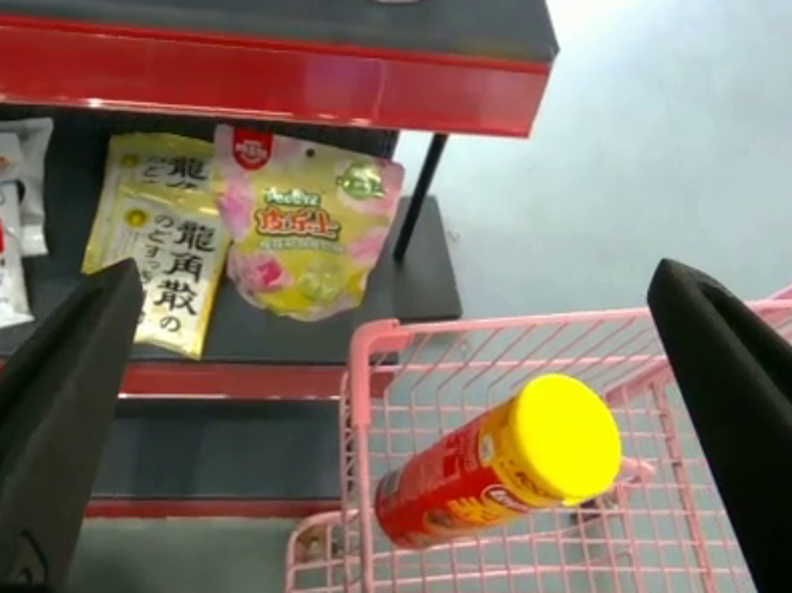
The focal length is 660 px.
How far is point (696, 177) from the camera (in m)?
1.68
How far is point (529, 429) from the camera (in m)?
0.35
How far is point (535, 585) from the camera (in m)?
1.11
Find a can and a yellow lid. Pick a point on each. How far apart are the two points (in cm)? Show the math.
Can: at (529, 459), depth ≈ 34.9 cm
Yellow lid: at (565, 423), depth ≈ 36.4 cm
Offset in the image plane ≈ 2.9 cm
Depth offset = 36.4 − 34.9 = 1.5 cm
Total distance = √(offset in the image plane² + depth offset²) = √(2.9² + 1.5²) = 3.3 cm
